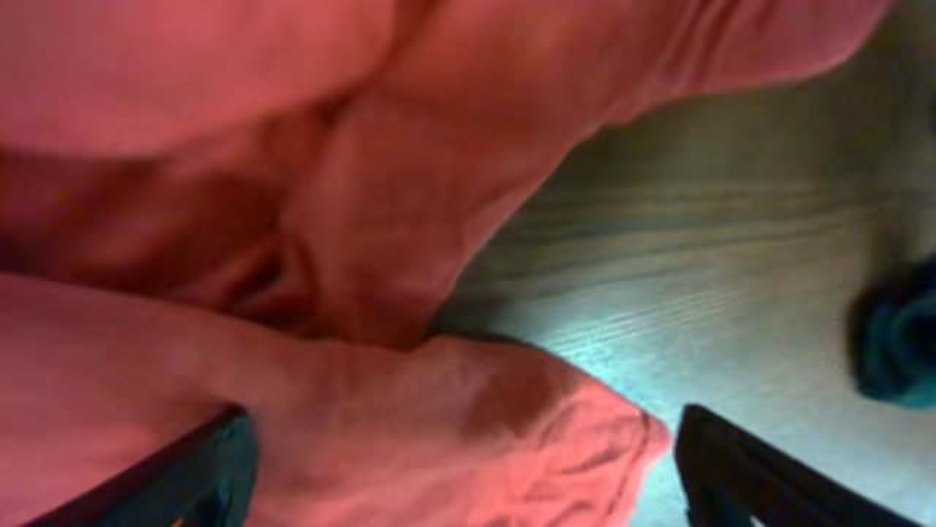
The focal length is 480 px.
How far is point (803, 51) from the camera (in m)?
0.223
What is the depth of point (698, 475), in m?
0.087
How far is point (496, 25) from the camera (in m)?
0.151
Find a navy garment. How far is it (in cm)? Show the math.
Position in the image: (895, 314)
Edge pixels: (893, 278), (893, 403)
Apparent size = 403 - 278 = 125 px
Actual size: about 7.4 cm
Distance = focal length * actual size / apparent size = 480 * 7.4 / 125 = 28.4 cm
